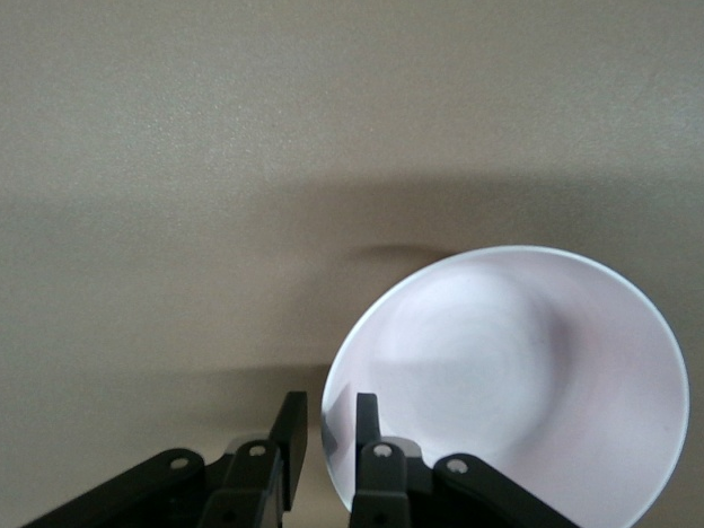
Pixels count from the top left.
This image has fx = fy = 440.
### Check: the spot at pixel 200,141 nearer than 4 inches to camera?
No

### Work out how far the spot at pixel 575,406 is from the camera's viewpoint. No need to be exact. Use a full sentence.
From the viewpoint of this photo, the spot at pixel 575,406 is 7 inches away.

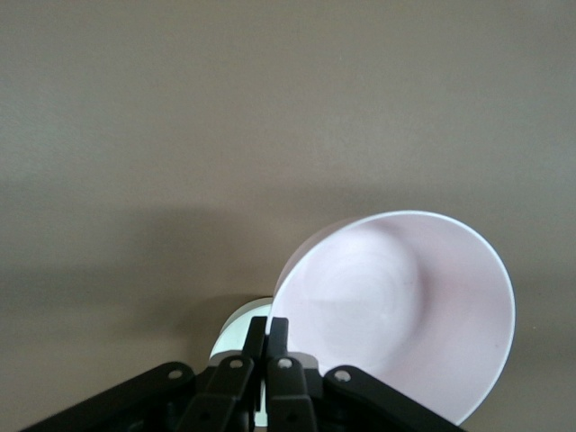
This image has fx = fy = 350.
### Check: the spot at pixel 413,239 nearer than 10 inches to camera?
Yes

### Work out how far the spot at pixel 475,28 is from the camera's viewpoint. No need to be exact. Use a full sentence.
From the viewpoint of this photo, the spot at pixel 475,28 is 14 inches away.

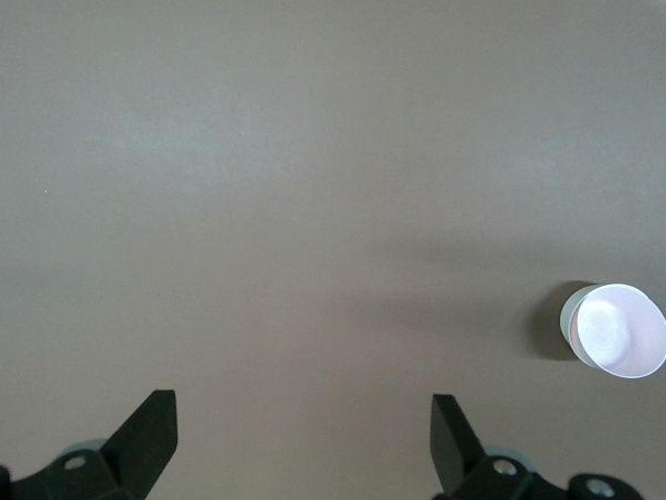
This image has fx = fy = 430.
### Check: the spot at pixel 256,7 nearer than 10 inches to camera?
No

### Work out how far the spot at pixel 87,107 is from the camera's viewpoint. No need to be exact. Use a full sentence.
From the viewpoint of this photo, the spot at pixel 87,107 is 23 inches away.

